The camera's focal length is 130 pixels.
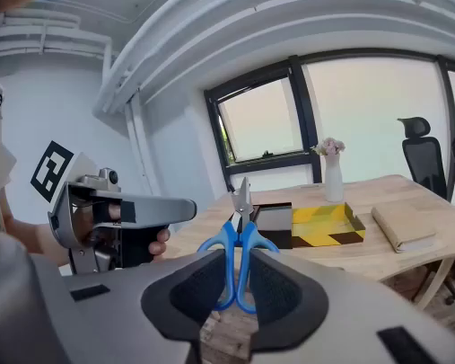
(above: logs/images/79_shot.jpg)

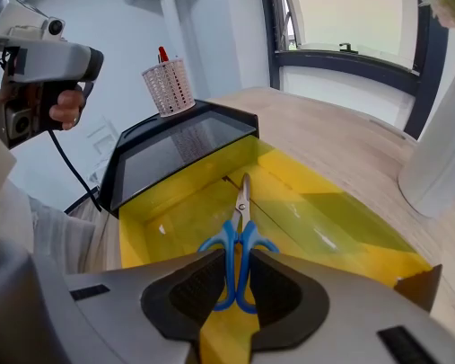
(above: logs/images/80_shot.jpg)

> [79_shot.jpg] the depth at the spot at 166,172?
Estimated at 61.9 in.
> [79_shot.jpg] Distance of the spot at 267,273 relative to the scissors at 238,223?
They're about 2.2 in apart.
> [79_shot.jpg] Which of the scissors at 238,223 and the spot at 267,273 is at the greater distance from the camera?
It's the scissors at 238,223.
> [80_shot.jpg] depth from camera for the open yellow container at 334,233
Depth: 4.5 in.
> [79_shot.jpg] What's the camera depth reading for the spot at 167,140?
56.3 in or so.
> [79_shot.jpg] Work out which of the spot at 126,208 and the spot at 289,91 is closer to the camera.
Should be the spot at 126,208.
